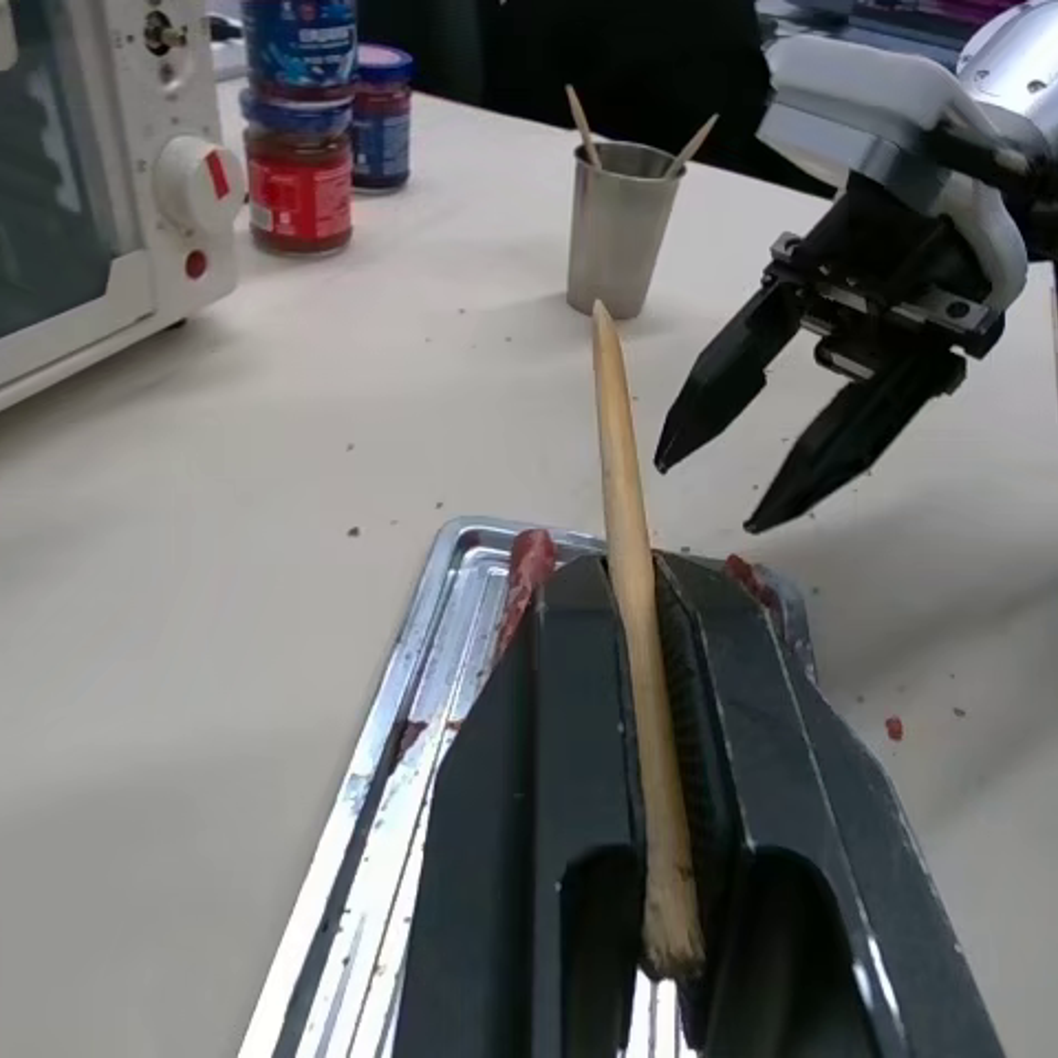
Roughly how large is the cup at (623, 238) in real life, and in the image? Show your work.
Real size ≈ 9.9 cm
Opposite edges: (618, 318), (630, 144)
Size in the image = √((630 - 618)² + (318 - 144)²) = 174 px
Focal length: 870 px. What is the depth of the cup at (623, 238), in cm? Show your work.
Distance = focal length × real size / size in the image = 870 × 9.9 / 174 = 49.5 cm
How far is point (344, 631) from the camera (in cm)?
30.4
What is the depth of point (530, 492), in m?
0.379
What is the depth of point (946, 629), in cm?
35.4
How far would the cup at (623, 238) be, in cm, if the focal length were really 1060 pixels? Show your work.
Distance = focal length × real size / size in the image = 1060 × 9.9 / 174 = 60.3 cm
